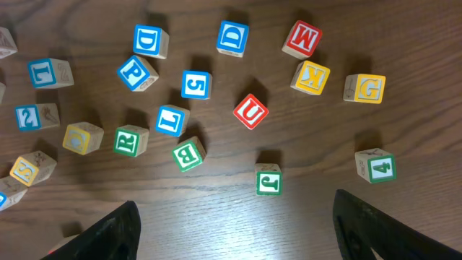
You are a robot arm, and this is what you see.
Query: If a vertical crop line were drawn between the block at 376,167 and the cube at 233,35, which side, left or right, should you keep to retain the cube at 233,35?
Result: Left.
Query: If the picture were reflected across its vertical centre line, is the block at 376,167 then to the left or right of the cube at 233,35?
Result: Left.
